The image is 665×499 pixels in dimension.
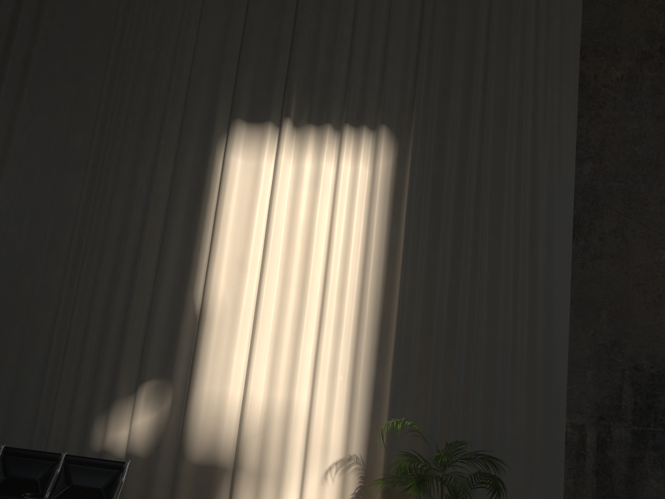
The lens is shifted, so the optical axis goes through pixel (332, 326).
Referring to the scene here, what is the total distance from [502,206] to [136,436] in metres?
4.26

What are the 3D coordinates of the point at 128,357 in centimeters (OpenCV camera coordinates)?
(-208, 32, 584)

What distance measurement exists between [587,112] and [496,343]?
2.64 meters

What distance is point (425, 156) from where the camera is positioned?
5836 millimetres

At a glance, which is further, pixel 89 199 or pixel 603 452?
pixel 89 199

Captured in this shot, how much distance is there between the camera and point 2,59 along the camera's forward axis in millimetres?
6725

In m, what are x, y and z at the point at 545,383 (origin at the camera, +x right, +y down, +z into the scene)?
(1.96, 0.52, 5.26)

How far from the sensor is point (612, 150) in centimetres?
576

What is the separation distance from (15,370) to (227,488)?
263cm

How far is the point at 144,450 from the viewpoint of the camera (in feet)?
18.5

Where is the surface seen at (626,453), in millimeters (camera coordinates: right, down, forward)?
(2685, 1155, 5214)

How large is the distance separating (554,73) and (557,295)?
2.33 m

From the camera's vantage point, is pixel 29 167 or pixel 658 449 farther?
pixel 29 167

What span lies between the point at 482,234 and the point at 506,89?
1582 mm

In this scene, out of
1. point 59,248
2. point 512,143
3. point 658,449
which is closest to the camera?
point 658,449

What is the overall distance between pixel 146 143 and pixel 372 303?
121 inches

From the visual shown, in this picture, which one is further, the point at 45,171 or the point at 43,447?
the point at 45,171

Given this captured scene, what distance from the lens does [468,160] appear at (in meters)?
5.74

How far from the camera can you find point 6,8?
6829mm

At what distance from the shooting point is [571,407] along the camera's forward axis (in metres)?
5.35

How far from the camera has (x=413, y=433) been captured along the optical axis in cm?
536

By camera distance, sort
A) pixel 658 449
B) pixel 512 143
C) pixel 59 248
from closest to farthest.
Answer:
1. pixel 658 449
2. pixel 512 143
3. pixel 59 248

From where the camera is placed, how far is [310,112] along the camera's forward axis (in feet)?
20.0
